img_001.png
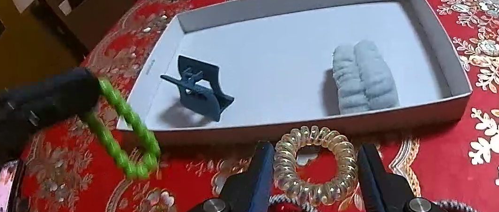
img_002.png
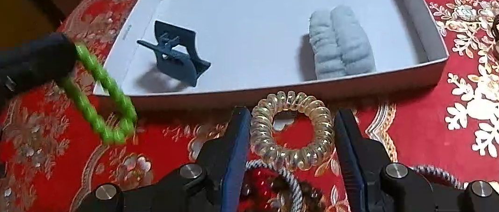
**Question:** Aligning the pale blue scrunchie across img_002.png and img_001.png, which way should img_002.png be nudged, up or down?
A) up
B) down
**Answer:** B

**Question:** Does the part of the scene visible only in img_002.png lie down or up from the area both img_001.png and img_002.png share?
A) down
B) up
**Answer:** A

